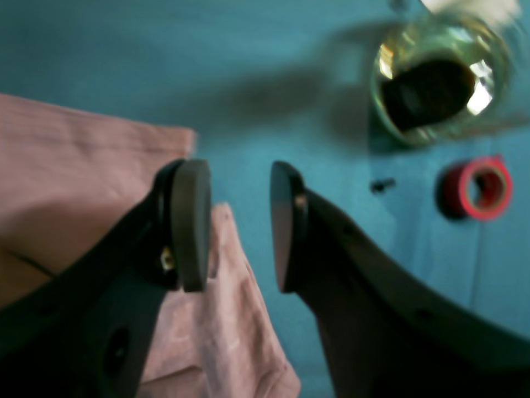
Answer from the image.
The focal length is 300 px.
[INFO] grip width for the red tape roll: 57 millimetres
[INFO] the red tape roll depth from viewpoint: 239 millimetres
